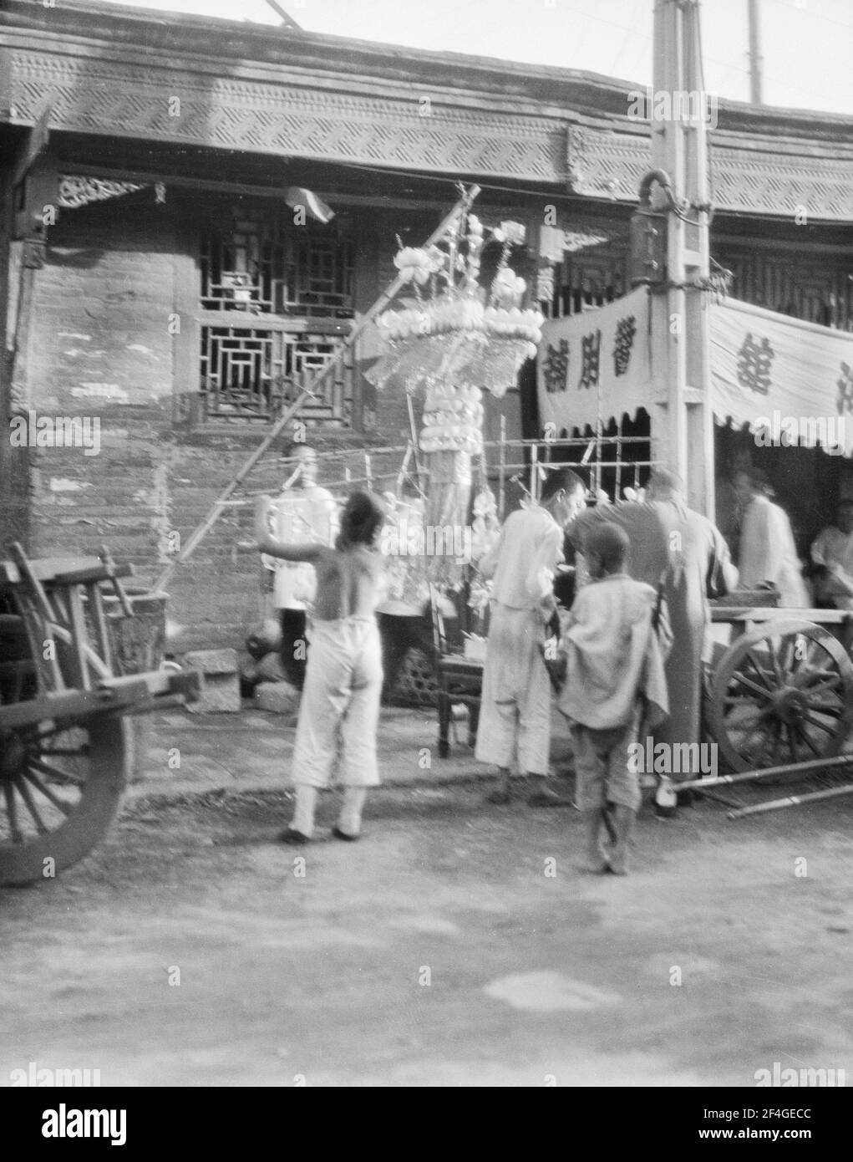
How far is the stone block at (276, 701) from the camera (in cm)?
1011.7
